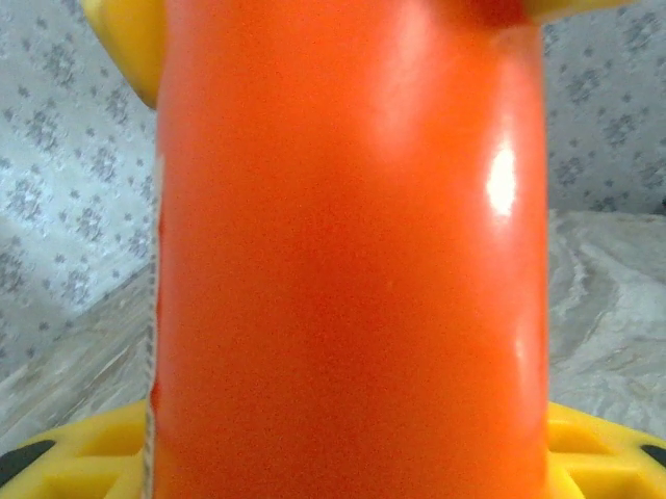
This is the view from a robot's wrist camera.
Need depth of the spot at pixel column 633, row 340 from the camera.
15.3 inches
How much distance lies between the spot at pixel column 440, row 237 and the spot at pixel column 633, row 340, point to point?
17.5 inches
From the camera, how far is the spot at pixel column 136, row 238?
24.9 inches
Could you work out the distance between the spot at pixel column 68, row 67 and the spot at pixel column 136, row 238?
9.7 inches
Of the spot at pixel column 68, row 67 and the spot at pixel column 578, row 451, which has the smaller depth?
the spot at pixel column 578, row 451
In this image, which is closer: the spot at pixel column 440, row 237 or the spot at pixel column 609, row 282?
the spot at pixel column 440, row 237
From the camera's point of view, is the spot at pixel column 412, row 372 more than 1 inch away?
yes
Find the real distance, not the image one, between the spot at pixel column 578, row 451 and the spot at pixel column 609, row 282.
18.9 inches
